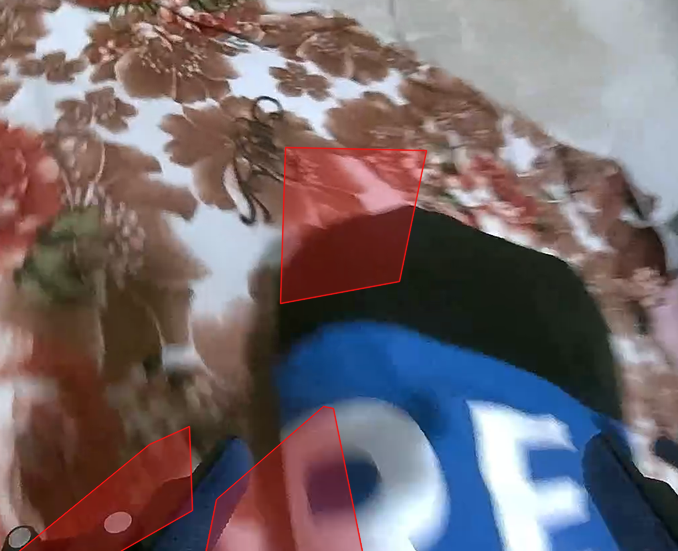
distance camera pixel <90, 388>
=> approximately 18.1 centimeters
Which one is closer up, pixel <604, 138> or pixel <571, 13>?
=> pixel <571, 13>
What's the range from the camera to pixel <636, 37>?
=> approximately 56.5 centimeters
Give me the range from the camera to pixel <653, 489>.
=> approximately 6.2 centimeters
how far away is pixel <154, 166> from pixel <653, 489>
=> approximately 35.9 centimeters
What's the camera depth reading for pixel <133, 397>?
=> approximately 19.1 centimeters
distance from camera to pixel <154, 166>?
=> approximately 30.9 centimeters
